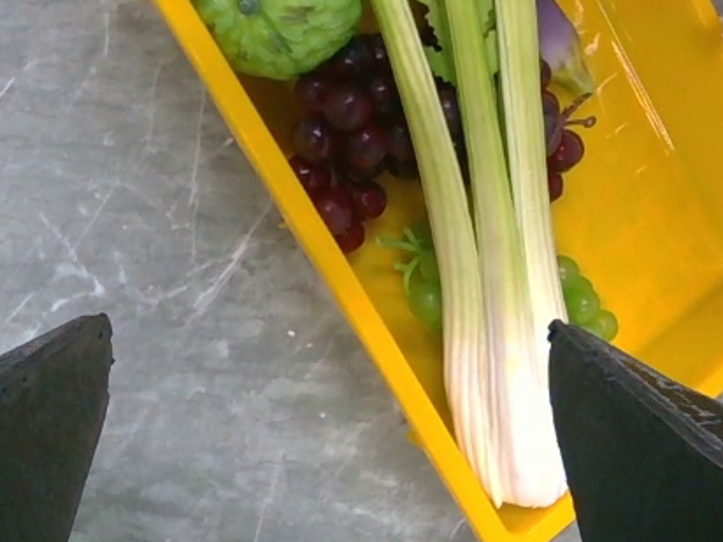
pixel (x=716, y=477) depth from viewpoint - 3.2 inches.
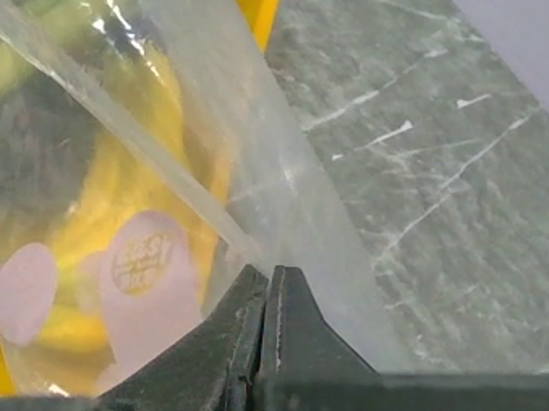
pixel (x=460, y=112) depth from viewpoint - 24.4 inches.
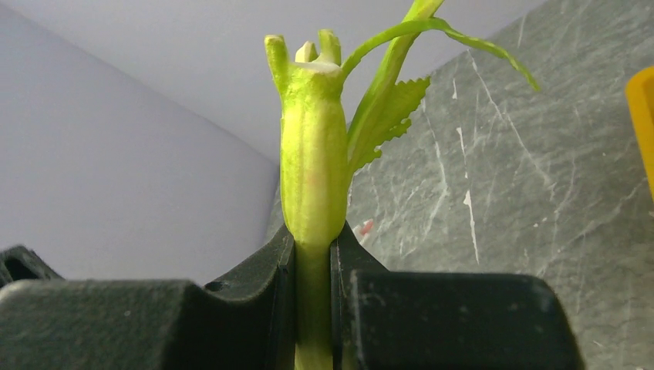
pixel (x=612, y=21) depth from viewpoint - 15.7 inches.
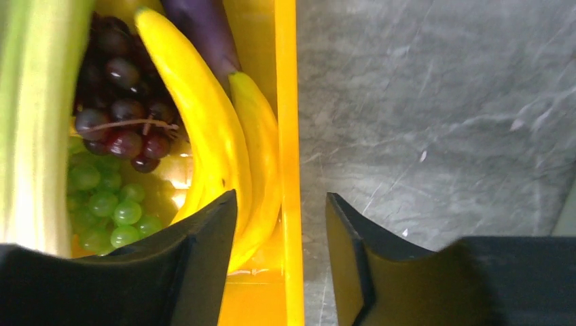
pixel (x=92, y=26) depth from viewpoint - 7.3 inches.
